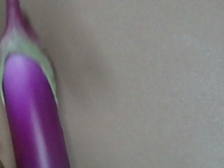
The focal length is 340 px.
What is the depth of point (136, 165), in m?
0.259
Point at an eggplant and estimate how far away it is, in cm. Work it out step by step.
Location: (39, 157)
Opposite edges: (11, 140), (63, 133)
Apparent size = sqrt((63 - 11)^2 + (140 - 133)^2) = 52 px
Physical size ≈ 3.5 cm
Depth = focal length * physical size / apparent size = 340 * 3.5 / 52 = 22.9 cm
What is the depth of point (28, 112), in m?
0.214
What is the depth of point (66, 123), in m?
0.256
